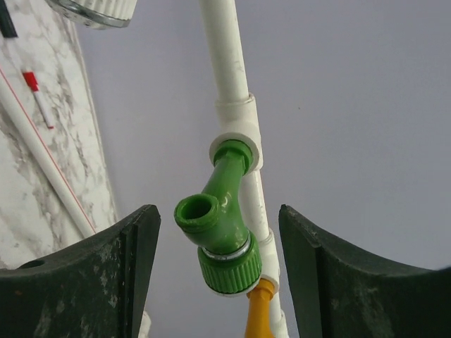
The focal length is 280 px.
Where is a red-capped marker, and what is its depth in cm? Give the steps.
Pixel: (29, 75)
Endpoints: (26, 71), (53, 127)
Span in pixels = √((53 − 26)² + (127 − 71)²) = 62 px
Real span ≈ 10.7 cm
Distance from the camera = focal length × real span / span in pixels = 280 × 10.7 / 62 = 48.3 cm
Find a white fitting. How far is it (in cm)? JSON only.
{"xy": [237, 116], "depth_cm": 21.0}
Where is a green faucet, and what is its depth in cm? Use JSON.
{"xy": [208, 217], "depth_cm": 11.6}
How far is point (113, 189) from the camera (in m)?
0.72
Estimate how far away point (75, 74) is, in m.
0.63
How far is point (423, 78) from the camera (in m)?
0.56
